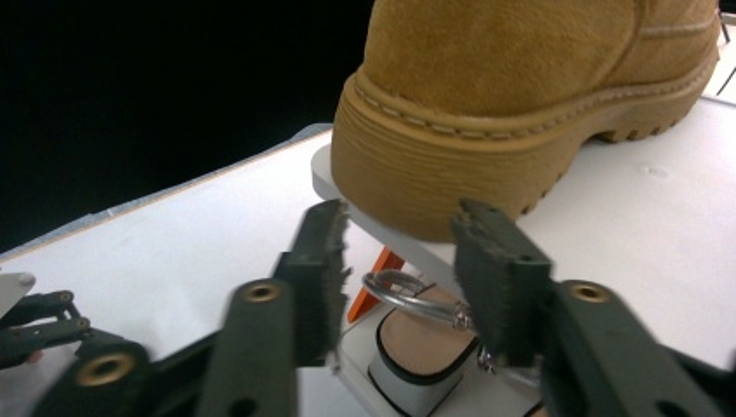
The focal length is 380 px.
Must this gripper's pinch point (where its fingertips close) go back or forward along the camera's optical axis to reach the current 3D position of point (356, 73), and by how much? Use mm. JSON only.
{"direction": "forward", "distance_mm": 31}

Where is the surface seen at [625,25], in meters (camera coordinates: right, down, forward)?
(0.080, -0.057, 0.116)

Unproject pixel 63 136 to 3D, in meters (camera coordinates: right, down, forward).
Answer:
(-0.696, -0.164, 0.857)

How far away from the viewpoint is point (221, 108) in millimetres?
1171

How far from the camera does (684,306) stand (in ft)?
0.386

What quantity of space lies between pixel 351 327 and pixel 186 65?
3.302 ft

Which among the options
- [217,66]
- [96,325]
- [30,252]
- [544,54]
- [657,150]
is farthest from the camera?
[217,66]

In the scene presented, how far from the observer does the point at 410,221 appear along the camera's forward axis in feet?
0.439

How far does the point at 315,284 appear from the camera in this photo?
0.076 meters

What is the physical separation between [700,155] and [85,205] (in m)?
1.175

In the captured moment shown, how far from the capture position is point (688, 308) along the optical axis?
0.117 m

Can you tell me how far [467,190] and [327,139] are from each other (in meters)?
0.444

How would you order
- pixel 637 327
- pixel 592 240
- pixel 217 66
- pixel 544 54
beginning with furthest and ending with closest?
1. pixel 217 66
2. pixel 592 240
3. pixel 544 54
4. pixel 637 327

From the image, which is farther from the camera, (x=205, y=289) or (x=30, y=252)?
(x=30, y=252)

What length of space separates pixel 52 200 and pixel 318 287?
110.7 cm

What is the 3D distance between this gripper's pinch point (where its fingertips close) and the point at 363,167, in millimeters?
32

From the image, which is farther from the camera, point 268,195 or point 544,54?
point 268,195

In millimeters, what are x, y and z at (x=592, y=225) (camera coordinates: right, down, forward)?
(90, 7, 150)

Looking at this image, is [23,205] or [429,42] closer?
[429,42]

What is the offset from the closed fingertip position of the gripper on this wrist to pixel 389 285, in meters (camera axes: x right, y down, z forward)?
(0.005, 0.042, 0.125)

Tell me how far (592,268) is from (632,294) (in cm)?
1.4

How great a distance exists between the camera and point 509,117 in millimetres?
118

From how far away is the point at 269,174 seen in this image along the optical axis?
1.561 feet

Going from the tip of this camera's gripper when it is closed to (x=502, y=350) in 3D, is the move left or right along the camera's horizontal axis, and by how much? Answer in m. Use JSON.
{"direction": "right", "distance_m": 0.019}

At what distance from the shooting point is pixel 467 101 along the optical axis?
0.114 metres

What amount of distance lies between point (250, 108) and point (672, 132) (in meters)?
1.225

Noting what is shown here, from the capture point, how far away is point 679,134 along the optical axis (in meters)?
0.211
